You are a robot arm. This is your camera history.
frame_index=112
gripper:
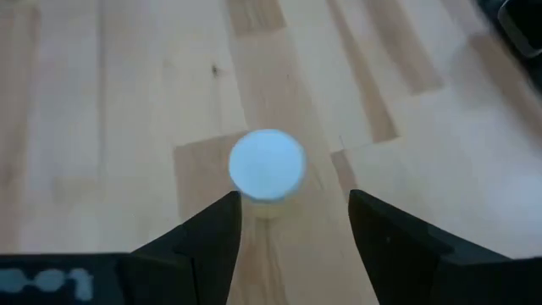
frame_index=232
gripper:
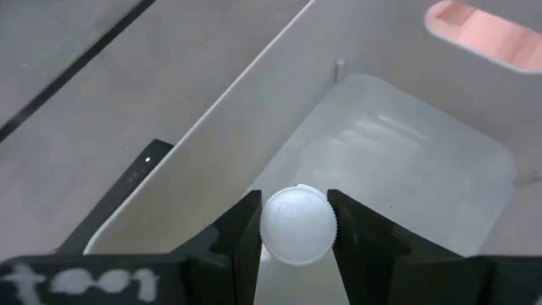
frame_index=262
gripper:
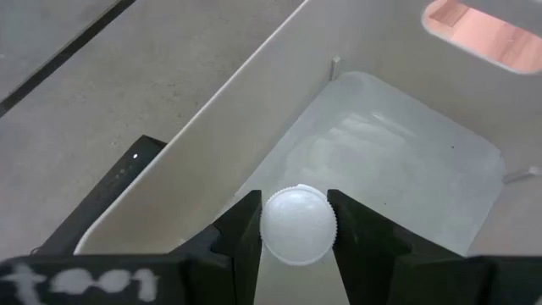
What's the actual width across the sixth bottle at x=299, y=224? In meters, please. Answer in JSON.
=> {"estimate_m": 0.025}
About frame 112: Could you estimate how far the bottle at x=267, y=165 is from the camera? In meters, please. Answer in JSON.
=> {"estimate_m": 0.096}
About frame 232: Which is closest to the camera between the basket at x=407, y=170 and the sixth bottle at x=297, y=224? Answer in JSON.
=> {"estimate": "sixth bottle"}
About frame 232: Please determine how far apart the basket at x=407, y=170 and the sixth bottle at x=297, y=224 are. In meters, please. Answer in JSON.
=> {"estimate_m": 0.106}
